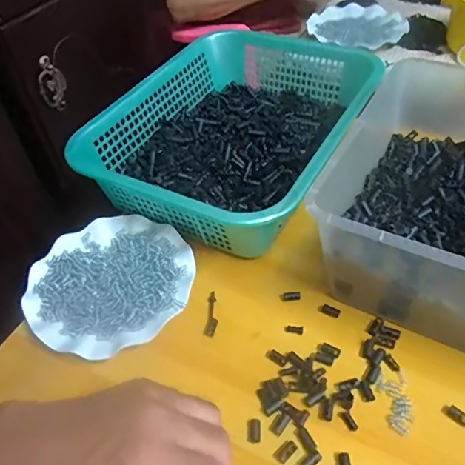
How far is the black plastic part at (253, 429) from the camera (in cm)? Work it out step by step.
Edges: (253, 418), (253, 443)
Physical size ≈ 2.2 cm
Apparent size = 443 - 418 = 25 px
Focal length ≈ 450 px
Depth = focal length * physical size / apparent size = 450 * 2.2 / 25 = 39.6 cm
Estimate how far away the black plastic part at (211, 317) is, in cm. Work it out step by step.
Edges: (213, 291), (207, 336)
Physical size ≈ 5.0 cm
Apparent size = sqrt((213 - 207)^2 + (336 - 291)^2) = 45 px
Depth = focal length * physical size / apparent size = 450 * 5.0 / 45 = 50.0 cm
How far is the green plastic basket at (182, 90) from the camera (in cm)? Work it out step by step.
Edges: (311, 40), (184, 234)
Physical size ≈ 32.2 cm
Apparent size = sqrt((311 - 184)^2 + (234 - 40)^2) = 232 px
Depth = focal length * physical size / apparent size = 450 * 32.2 / 232 = 62.5 cm
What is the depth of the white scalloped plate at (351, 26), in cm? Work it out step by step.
Edges: (306, 21), (409, 30)
Physical size ≈ 20.5 cm
Apparent size = sqrt((409 - 306)^2 + (30 - 21)^2) = 103 px
Depth = focal length * physical size / apparent size = 450 * 20.5 / 103 = 89.6 cm
